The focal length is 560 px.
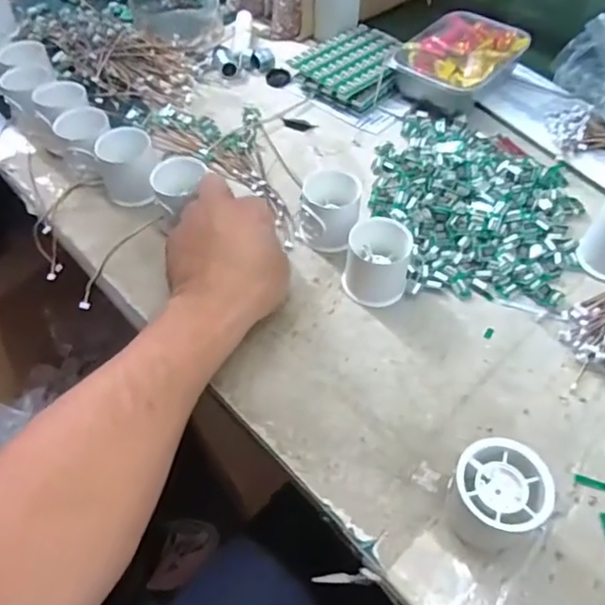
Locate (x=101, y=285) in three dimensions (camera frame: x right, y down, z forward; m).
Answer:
(-0.177, -0.015, 0.499)

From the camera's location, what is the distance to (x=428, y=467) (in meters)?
0.391

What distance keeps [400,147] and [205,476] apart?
699 millimetres

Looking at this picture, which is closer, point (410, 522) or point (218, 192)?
point (410, 522)

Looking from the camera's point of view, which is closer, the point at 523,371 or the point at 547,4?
the point at 523,371

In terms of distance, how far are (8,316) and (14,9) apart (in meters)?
0.489

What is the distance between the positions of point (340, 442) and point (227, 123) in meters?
0.378

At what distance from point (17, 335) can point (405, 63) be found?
0.792 m

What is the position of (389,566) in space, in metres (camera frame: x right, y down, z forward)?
(0.055, 0.167, 0.356)

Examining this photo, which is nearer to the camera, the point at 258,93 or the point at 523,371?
the point at 523,371

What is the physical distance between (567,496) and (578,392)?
0.274ft

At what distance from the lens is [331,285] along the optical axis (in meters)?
0.486

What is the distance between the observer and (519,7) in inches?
36.98

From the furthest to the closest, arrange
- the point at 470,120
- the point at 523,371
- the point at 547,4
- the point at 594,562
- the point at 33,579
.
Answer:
the point at 547,4 → the point at 470,120 → the point at 523,371 → the point at 594,562 → the point at 33,579

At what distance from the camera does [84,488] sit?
303 millimetres

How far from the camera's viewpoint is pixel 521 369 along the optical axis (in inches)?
17.35

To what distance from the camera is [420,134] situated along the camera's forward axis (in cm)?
59.4

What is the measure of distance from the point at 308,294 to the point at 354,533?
196 millimetres

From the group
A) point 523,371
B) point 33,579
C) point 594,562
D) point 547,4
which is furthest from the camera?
point 547,4

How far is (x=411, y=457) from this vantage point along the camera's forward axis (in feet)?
1.296

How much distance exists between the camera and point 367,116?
0.622 metres

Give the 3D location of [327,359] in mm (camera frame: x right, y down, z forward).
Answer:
(20, 45, 444)

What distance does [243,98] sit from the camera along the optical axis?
64.7cm
